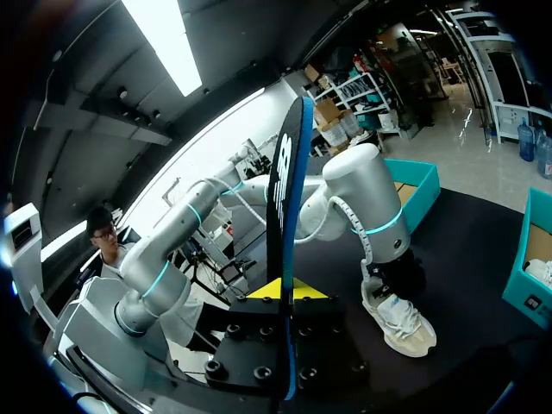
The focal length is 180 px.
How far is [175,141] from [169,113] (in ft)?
2.736

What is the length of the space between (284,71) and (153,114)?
11.835 ft

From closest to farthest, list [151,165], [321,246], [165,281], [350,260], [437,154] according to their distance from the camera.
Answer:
[165,281], [350,260], [321,246], [437,154], [151,165]

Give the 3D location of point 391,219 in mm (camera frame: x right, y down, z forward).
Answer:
(153, 10, 239)

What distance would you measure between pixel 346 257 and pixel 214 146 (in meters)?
4.445

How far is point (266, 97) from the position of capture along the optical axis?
411.5cm

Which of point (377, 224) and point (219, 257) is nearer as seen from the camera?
point (377, 224)

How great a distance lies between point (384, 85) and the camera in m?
2.204

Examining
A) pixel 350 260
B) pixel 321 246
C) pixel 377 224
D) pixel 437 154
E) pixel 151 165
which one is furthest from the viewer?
pixel 151 165

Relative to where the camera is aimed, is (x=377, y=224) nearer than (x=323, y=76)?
Yes

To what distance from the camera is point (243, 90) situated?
3.925 metres

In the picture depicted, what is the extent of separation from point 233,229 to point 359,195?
1.809 meters

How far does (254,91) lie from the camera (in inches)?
157.95

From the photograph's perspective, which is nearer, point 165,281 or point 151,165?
point 165,281

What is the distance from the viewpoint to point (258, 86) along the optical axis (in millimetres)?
3992

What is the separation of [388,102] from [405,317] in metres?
3.498

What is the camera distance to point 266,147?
4.074m

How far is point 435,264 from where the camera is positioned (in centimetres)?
40.2

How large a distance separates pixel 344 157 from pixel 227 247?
280.1cm

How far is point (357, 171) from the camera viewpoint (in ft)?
0.719

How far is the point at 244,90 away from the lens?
3937 millimetres

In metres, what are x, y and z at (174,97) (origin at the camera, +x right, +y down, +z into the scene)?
(-2.458, -2.484, 2.769)

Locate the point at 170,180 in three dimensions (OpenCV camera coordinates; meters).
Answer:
(-3.126, -0.844, 4.036)
